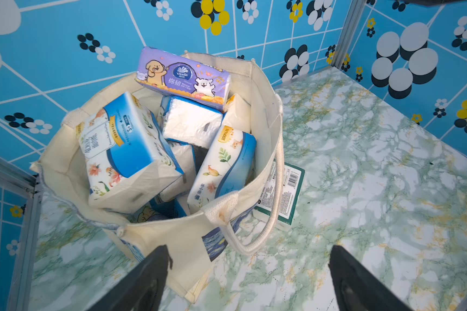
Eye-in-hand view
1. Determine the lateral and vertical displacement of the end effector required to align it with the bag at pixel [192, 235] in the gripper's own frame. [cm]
left: 6 centimetres, then down: 8 centimetres
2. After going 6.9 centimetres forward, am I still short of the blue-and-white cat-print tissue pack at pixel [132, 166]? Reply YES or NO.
YES
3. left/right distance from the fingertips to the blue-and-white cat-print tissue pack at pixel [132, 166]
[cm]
left: 13 centimetres
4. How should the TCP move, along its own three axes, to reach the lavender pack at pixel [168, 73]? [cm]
left: 11 centimetres, then up: 6 centimetres, then forward: 23 centimetres
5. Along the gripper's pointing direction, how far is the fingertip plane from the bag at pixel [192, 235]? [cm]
8 centimetres
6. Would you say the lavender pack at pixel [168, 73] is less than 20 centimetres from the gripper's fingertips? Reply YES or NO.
NO
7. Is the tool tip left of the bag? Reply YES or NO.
NO
